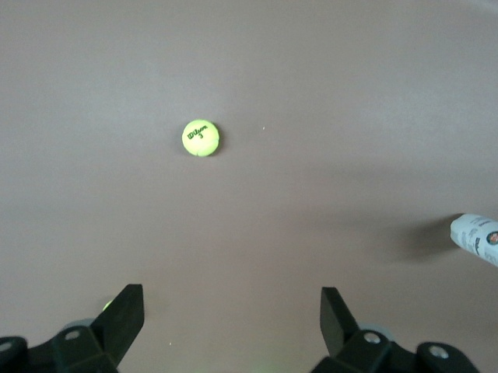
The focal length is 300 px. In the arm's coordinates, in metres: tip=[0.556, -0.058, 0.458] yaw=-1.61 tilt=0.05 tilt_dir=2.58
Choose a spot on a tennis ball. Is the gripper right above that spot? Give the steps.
Tennis ball: at (201, 136)
Where the gripper would land: (252, 190)
Gap right in the image ≈ -0.090 m
Gap up in the image ≈ 0.108 m
Image right, in the arm's axes = (cos(yaw), sin(yaw)) = (cos(-1.61), sin(-1.61)) = (-0.039, -0.999)
Image up, in the arm's axes = (-sin(yaw), cos(yaw)) = (0.999, -0.039)
Move = gap right × image right + gap up × image up = -0.090 × (-0.039, -0.999) + 0.108 × (0.999, -0.039) = (0.111, 0.086) m
Target = tip + move = (0.556, -0.058) + (0.111, 0.086) = (0.667, 0.028) m
Distance to move = √(0.111² + 0.086²) = 0.140 m
Lined up (within 0.02 m)? 0.140 ≥ 0.02, so no
